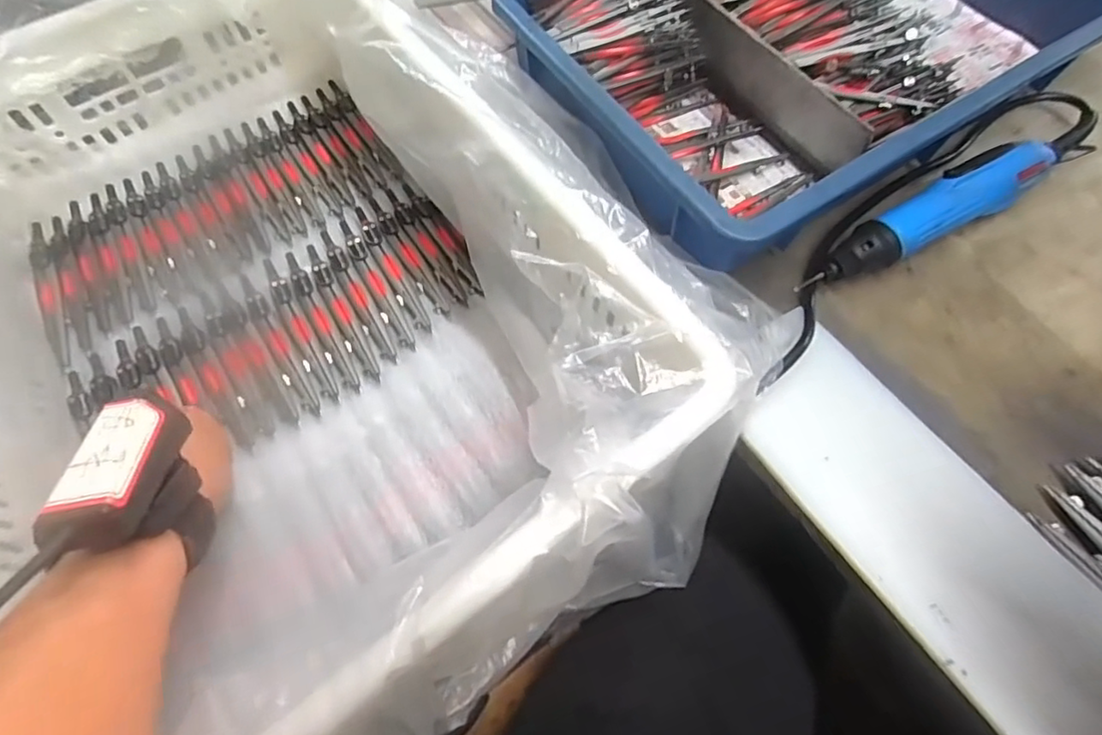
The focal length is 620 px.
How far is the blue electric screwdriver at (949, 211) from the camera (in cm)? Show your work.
Edge pixels: (807, 282), (1060, 155)
Physical span across the view ~ 20.4 cm
Span in the image = sqrt((1060 - 807)**2 + (282 - 155)**2) = 283 px
Distance from the camera = focal length * physical span / span in the image = 620 * 20.4 / 283 = 44.7 cm
